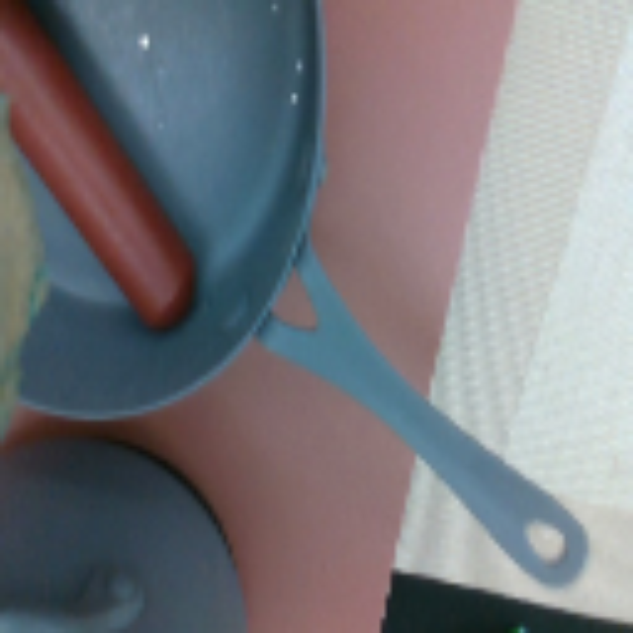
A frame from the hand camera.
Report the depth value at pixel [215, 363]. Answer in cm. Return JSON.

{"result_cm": 21.5}

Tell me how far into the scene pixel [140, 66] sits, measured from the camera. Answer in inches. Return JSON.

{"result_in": 9.1}

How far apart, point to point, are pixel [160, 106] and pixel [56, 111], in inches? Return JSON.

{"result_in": 1.5}

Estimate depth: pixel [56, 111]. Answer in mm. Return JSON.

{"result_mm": 220}

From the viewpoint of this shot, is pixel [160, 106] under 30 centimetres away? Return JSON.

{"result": true}

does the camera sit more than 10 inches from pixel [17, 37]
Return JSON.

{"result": false}

